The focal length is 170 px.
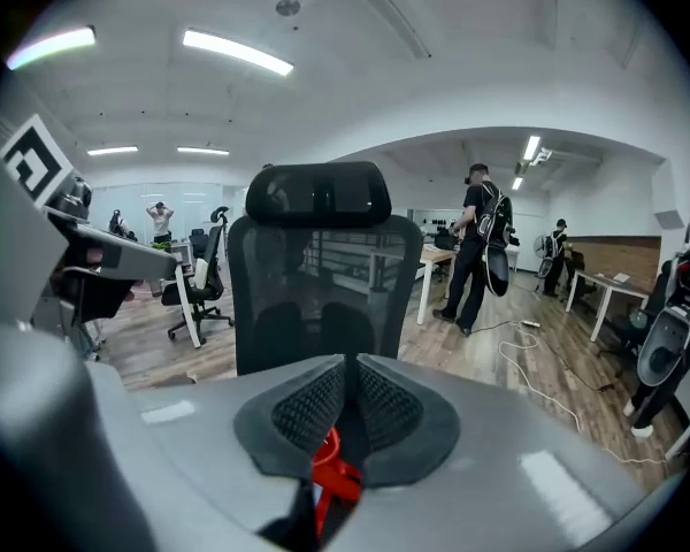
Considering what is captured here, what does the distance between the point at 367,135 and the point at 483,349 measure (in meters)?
2.958

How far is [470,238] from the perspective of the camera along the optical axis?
4.749ft

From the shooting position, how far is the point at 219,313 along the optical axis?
1.791m

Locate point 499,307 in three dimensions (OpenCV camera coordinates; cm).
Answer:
(238.2, 51.0, 212.2)

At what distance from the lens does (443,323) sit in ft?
5.841

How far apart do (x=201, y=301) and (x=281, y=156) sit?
3.873 metres

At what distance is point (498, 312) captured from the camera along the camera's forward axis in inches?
78.48

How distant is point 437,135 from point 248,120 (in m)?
4.133

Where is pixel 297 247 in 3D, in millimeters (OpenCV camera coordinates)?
(-122, -71, 431)

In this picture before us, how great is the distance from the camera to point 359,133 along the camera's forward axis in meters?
2.110

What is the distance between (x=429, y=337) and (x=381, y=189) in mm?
1612

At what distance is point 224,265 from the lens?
4.285m

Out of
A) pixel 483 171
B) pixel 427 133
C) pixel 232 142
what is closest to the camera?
pixel 483 171

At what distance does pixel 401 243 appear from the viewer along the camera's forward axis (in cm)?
40.2

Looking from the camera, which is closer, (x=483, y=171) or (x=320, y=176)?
(x=320, y=176)

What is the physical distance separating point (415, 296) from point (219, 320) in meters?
2.730

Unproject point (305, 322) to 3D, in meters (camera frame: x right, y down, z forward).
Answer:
(-0.100, 0.117, 0.425)

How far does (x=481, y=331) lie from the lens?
5.181 ft

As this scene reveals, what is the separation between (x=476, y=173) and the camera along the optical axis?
1.311 metres

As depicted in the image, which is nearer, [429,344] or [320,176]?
[320,176]

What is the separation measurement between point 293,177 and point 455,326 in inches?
82.22

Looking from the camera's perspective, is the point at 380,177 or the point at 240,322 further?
the point at 240,322

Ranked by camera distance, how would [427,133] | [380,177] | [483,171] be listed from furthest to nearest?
[427,133]
[483,171]
[380,177]
